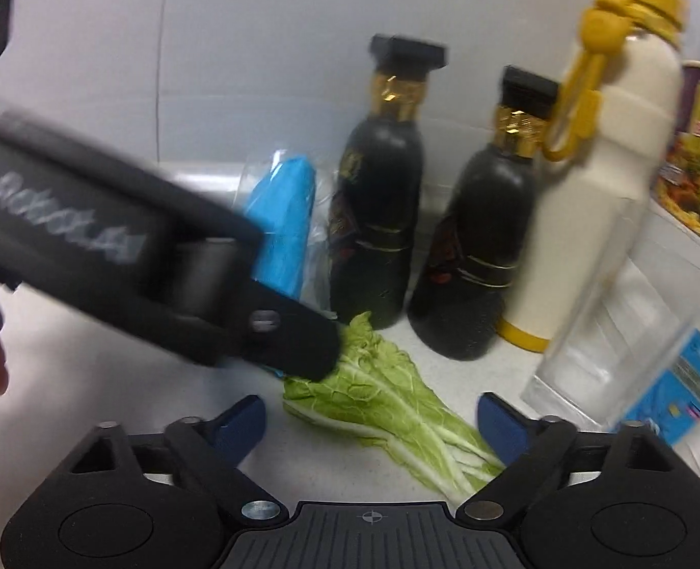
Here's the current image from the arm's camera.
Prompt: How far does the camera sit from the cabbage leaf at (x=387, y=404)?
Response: 161 mm

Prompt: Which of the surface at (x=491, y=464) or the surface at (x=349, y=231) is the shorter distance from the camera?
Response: the surface at (x=491, y=464)

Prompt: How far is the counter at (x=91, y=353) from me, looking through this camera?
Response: 170 mm

